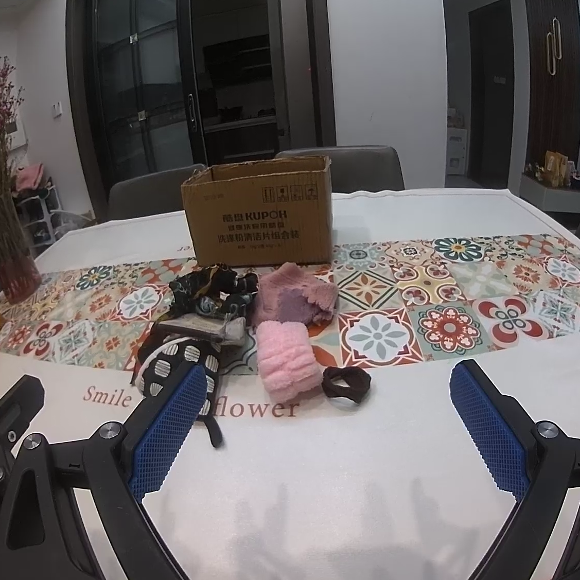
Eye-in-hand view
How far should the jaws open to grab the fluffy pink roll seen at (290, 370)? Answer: 2.1 inches.
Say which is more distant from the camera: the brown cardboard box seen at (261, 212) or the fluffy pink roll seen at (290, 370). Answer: The brown cardboard box.
